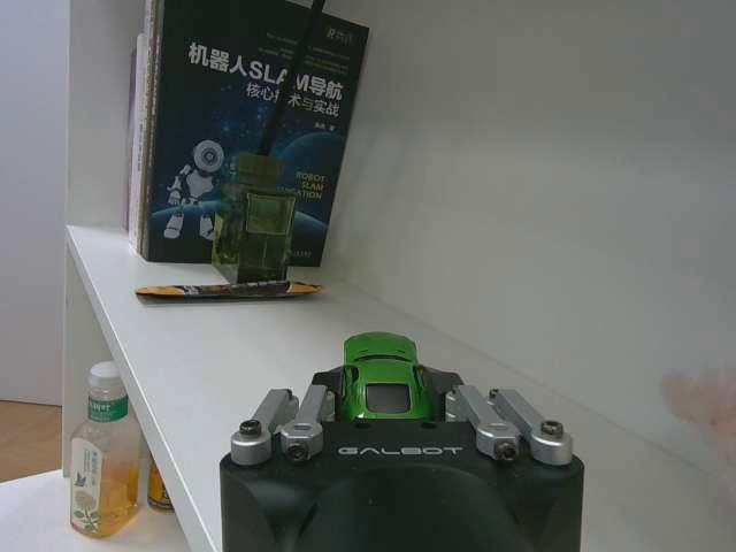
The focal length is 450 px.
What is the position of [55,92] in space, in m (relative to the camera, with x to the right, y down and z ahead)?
(-1.143, -0.694, 1.656)

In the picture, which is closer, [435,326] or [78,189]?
[435,326]

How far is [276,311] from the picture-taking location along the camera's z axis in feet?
1.19

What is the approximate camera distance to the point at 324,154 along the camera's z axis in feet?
1.58

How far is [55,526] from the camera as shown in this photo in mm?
530

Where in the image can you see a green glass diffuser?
(255, 229)

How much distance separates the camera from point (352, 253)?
48.2 cm

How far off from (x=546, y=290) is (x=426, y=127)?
0.18 meters

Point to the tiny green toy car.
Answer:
[382,382]

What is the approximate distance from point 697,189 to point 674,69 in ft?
0.22

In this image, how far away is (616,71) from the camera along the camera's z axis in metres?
0.27

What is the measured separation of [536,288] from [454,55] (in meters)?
0.20

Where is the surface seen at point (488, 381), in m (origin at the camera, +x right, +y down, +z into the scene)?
(0.083, 0.068, 0.301)

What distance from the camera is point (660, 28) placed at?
0.825ft

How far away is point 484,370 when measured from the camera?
0.32 meters

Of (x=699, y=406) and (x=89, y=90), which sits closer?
(x=699, y=406)

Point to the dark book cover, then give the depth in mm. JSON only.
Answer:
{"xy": [252, 125], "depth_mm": 438}

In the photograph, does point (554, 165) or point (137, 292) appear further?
point (137, 292)

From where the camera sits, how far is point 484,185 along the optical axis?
347 millimetres

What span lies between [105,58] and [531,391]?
0.55 m
